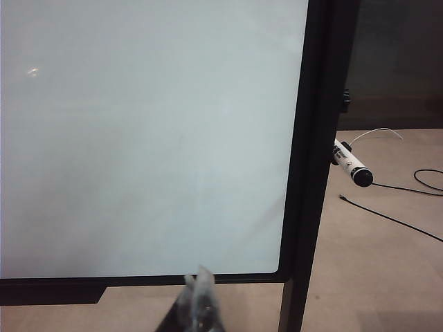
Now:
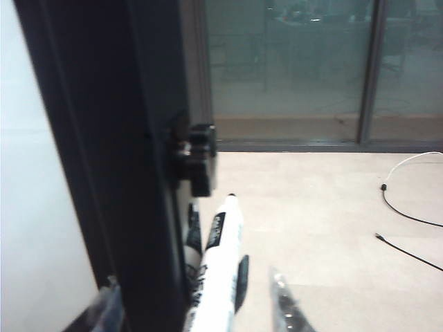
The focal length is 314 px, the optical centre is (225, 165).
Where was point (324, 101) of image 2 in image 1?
hidden
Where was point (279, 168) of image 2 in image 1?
hidden
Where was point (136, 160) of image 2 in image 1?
[335, 96]
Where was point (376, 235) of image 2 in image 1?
[340, 196]
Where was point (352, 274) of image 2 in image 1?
[323, 227]
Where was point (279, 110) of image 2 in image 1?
hidden
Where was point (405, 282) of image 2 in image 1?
[364, 230]
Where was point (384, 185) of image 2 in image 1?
hidden
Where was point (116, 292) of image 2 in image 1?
on the gripper
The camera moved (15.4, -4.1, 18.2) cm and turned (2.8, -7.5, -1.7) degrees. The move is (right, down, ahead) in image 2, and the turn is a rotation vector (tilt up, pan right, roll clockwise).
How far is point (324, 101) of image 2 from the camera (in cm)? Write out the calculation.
Same point in image 1: hidden, so can't triangulate
Depth by eye ≈ 211.2 cm
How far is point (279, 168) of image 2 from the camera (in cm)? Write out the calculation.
Same point in image 1: hidden, so can't triangulate
Depth by eye ≈ 205.7 cm
